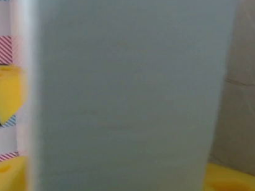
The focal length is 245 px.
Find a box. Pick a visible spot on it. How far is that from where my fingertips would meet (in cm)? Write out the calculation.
Where the fingertips would meet: at (98, 167), depth ≈ 9.3 cm
Box: at (122, 100), depth ≈ 5.6 cm
Ahead = object depth − fingertip depth = 5.6 − 9.3 = -3.7 cm
Right of the fingertips ≈ 0.5 cm
Down from the fingertips ≈ -3.0 cm
Distance = √(ahead² + right² + down²) = √((-3.7)² + 0.5² + (-3.0)²) = 4.8 cm
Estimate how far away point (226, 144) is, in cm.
9.1
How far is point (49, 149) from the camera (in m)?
0.057
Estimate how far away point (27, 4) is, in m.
0.049
